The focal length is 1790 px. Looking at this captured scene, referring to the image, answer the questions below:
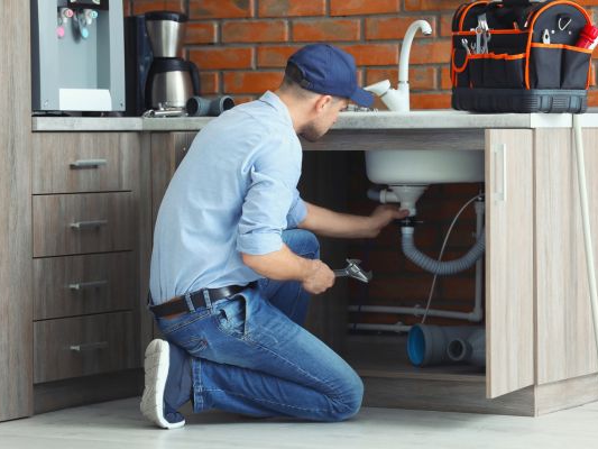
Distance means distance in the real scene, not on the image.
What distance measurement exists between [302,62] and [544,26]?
0.56 metres

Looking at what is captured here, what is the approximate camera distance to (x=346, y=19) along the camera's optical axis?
17.2 feet

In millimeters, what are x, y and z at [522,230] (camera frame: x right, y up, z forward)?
(514, -14, 4127)

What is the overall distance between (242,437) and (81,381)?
735mm

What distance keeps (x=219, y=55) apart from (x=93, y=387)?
1276 mm

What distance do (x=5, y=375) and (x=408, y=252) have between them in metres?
1.16

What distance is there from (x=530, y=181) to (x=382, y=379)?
696mm

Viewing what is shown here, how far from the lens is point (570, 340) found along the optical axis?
4411mm

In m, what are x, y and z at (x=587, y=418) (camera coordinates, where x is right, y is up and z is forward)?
(0.69, -0.46, 4.28)

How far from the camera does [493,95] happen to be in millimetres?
4142

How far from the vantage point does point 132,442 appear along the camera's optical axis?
3.94m

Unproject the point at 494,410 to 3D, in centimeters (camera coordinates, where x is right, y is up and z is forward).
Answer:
(47, -45, 435)

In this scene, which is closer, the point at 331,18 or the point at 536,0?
the point at 536,0

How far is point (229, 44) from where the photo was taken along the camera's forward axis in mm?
5457

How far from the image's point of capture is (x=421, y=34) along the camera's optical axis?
5.13 metres

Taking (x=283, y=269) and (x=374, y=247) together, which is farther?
(x=374, y=247)

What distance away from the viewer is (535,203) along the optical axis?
418 centimetres

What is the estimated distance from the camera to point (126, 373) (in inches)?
189

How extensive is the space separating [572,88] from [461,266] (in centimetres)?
79

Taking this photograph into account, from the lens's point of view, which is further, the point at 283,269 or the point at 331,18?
the point at 331,18

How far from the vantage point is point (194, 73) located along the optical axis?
517 cm
